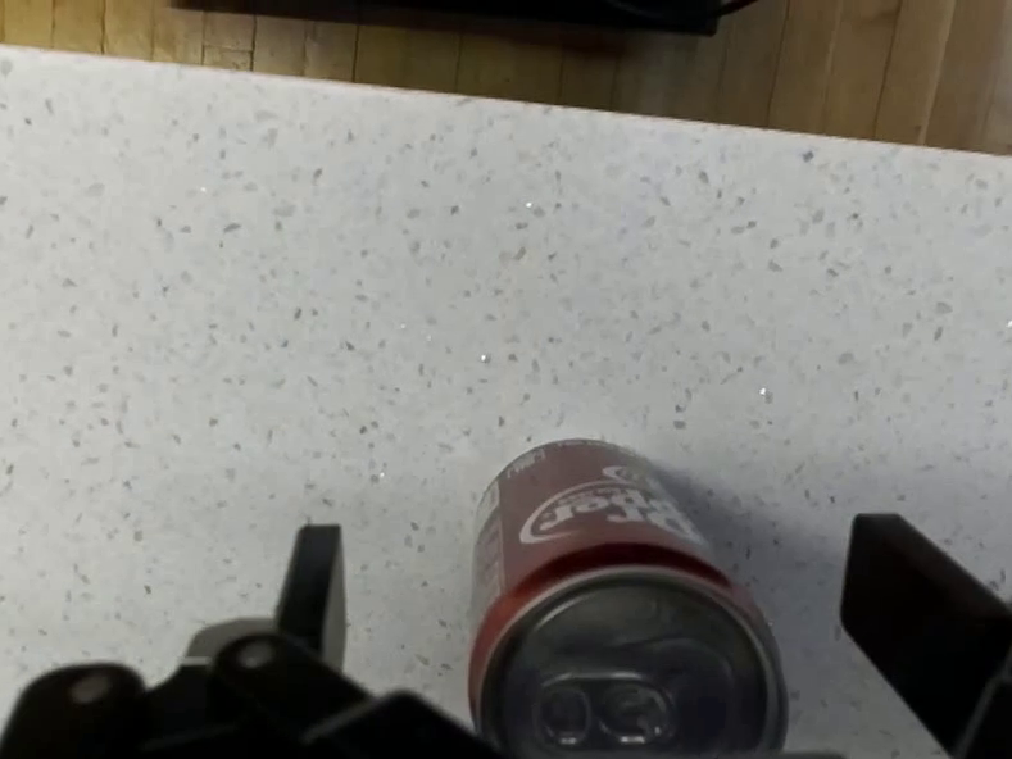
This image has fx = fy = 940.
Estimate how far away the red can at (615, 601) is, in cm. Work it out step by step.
Actual size ≈ 4.7 cm
Edge pixels: (475, 619), (736, 586)
Apparent size = √((736 − 475)² + (619 − 586)²) = 263 px
Distance = focal length × actual size ÷ apparent size = 940 × 4.7 ÷ 263 = 16.8 cm
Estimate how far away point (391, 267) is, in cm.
25.1
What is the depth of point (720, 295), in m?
0.249
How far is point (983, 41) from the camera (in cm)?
113.5
